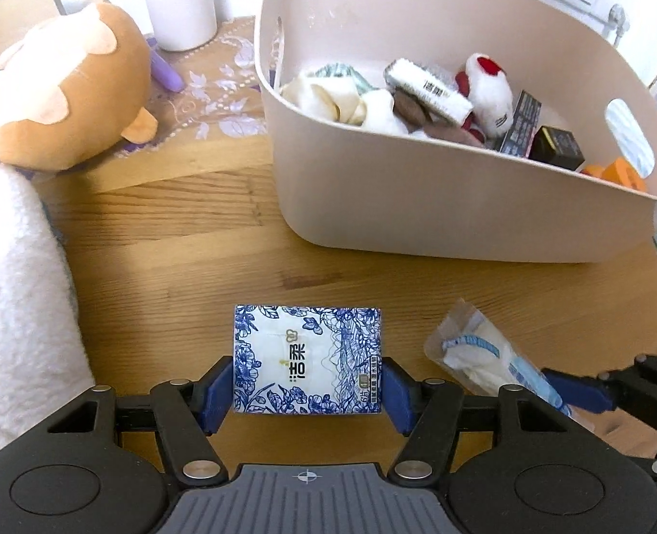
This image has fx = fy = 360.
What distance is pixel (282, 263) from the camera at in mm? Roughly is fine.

202 mm

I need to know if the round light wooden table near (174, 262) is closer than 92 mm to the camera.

no

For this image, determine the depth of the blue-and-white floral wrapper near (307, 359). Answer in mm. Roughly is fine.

129 mm

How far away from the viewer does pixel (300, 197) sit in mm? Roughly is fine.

158 mm

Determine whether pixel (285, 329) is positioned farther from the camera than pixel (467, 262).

no

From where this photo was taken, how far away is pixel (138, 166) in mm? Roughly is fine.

222 mm

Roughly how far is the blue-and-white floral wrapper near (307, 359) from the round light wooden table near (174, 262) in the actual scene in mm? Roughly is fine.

113 mm

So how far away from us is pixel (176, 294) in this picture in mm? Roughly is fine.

190 mm

